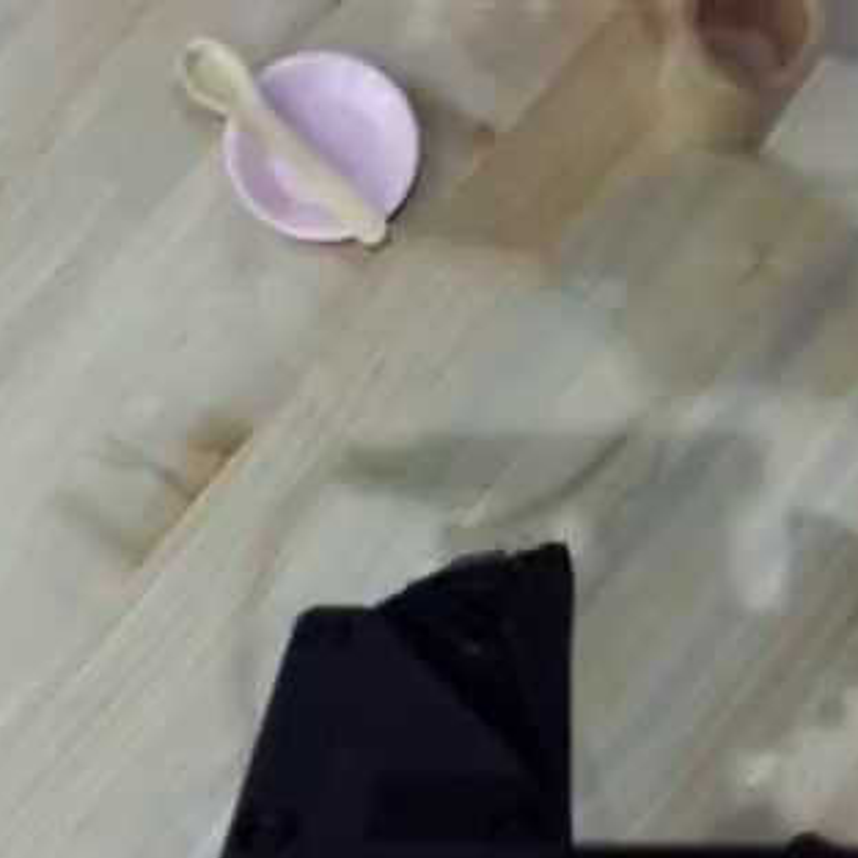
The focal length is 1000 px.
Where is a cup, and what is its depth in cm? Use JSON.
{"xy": [738, 42], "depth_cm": 41.9}
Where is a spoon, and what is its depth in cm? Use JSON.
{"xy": [218, 83], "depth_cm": 41.9}
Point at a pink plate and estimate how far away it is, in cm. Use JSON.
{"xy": [336, 97], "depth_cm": 42.1}
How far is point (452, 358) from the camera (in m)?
0.428
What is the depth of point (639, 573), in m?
0.430
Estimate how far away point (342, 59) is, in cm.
41.7
